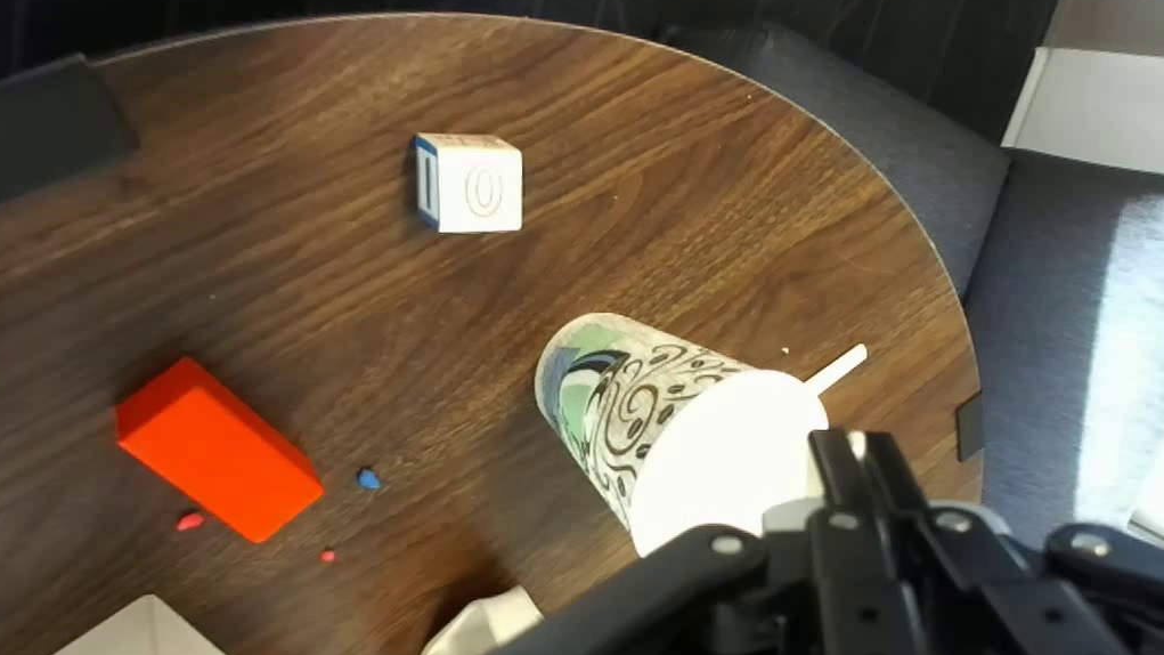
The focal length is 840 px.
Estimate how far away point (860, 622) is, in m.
0.096
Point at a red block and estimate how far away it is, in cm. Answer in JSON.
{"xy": [218, 447], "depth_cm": 27.8}
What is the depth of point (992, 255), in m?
1.658
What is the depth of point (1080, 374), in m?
1.531
